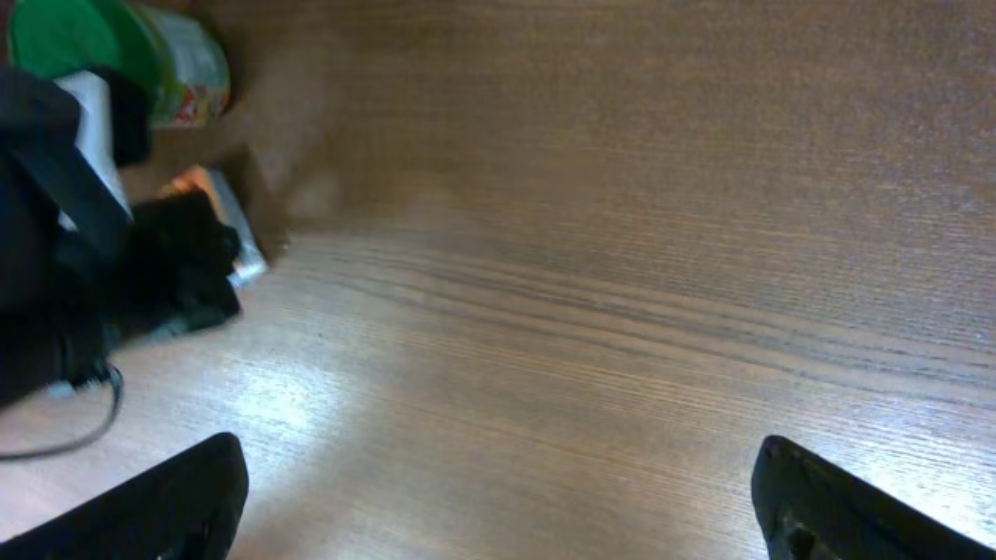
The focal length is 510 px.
Left of the end effector or right of it, where's the green lid? Tell me briefly. Answer: Pretty sure it's left.
gripper pushed 10 centimeters where it points... still short of the green lid? Answer: yes
What's the vertical misalignment between the gripper heading and the green lid, seen in the wrist cam? Tell me briefly. Answer: That's 7.8 centimeters up, gripper frame.
